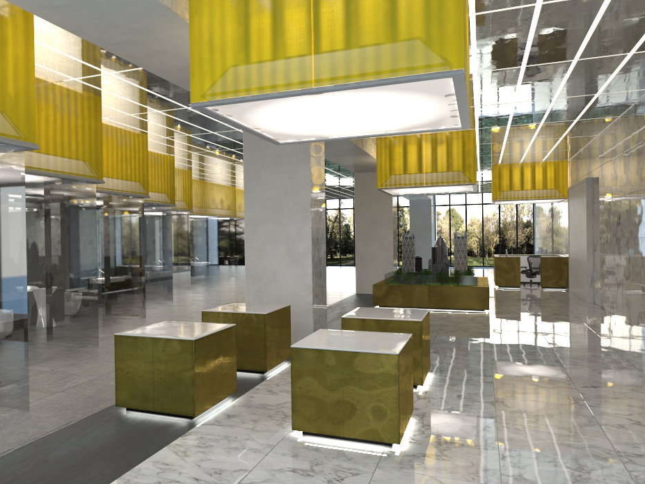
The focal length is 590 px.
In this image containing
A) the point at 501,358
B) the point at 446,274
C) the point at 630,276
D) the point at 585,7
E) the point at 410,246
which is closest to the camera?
the point at 585,7

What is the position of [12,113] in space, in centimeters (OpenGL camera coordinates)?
(-426, 180, -760)

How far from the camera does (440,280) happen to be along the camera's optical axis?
2152cm

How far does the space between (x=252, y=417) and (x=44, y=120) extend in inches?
293

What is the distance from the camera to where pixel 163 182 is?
22609mm

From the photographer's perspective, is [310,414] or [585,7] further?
[585,7]

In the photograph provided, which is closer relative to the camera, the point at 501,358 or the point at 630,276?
the point at 501,358

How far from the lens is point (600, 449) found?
7762 mm

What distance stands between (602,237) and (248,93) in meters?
18.6

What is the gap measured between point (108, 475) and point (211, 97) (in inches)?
176

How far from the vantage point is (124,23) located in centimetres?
748

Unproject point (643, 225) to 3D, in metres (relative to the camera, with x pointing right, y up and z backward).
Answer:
(7.81, 0.41, -17.06)

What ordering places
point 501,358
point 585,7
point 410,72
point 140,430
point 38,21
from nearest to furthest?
point 410,72, point 140,430, point 38,21, point 585,7, point 501,358

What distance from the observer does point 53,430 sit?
7240mm

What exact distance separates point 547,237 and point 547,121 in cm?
2187

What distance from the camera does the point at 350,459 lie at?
6.91m

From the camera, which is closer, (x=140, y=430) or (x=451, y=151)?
(x=140, y=430)

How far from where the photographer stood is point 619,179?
19.8 metres

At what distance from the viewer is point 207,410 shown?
8.46 metres

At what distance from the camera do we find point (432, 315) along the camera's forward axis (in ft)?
66.0

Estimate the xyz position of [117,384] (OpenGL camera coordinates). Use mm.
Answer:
(-2912, -2057, -8110)

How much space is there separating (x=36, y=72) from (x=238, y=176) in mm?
21159

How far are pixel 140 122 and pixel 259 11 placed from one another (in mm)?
10480
